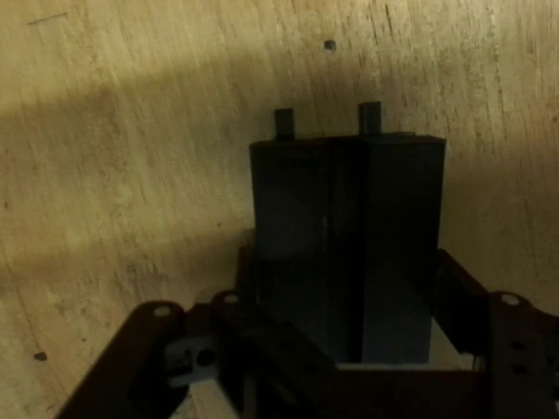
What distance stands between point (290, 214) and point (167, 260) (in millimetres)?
73

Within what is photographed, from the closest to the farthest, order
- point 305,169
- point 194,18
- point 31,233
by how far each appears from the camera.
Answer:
point 305,169 < point 194,18 < point 31,233

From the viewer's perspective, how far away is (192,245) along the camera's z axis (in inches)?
7.55

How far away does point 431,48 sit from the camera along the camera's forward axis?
0.170 metres

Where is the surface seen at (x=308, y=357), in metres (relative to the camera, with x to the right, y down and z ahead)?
(0.006, 0.031, 0.090)

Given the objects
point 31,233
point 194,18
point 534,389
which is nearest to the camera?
point 534,389

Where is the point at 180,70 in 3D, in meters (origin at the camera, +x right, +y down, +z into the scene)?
(-0.041, -0.058, 0.175)

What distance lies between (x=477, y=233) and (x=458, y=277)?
53 millimetres

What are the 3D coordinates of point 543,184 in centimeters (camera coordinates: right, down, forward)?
(10.9, -1.0, 18.0)

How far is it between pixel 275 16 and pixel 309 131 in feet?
0.155

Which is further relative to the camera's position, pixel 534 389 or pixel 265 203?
pixel 265 203

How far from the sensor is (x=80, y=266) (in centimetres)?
19.6

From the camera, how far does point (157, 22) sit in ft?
0.563

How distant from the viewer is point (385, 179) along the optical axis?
0.145 m

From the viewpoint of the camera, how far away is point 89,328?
20.3 cm

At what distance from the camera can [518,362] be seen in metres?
0.091

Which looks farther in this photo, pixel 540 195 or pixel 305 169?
pixel 540 195

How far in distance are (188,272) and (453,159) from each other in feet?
0.410

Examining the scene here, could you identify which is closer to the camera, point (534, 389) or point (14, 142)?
point (534, 389)

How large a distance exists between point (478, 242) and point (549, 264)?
3.2 centimetres

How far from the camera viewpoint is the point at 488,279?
0.190 m

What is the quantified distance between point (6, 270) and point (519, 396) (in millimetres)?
210

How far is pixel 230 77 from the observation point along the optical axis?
175 mm
